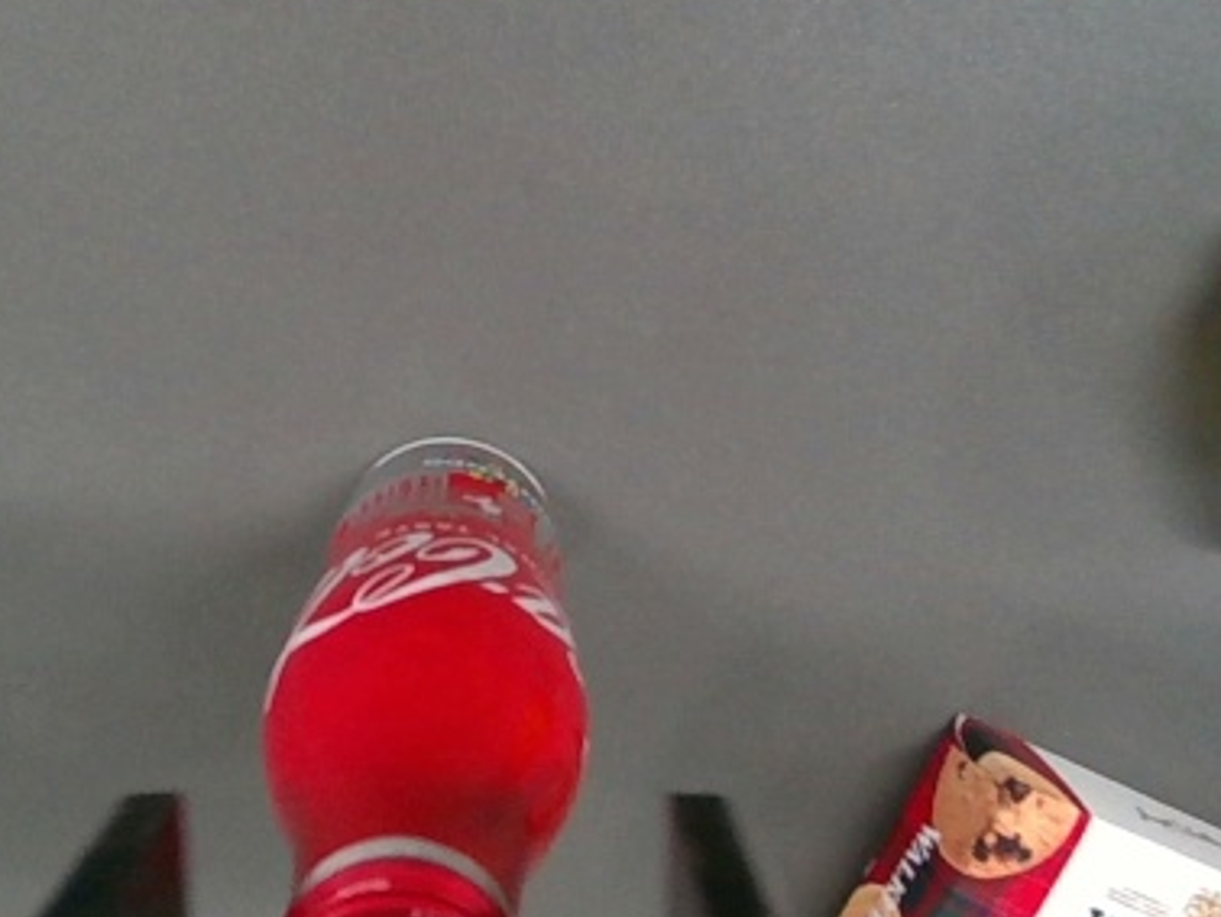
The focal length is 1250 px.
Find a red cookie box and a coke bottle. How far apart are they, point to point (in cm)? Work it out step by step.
Red cookie box: pixel (1025, 870), depth ≈ 28.9 cm
Coke bottle: pixel (425, 708), depth ≈ 18.1 cm
Offset in the image plane ≈ 14.8 cm
Depth offset = 28.9 - 18.1 = 10.8 cm
Straight-line distance = √(offset in the image plane² + depth offset²) = √(14.8² + 10.8²) = 18.3 cm
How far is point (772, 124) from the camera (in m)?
0.292
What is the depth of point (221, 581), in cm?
30.8
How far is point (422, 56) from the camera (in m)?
0.286
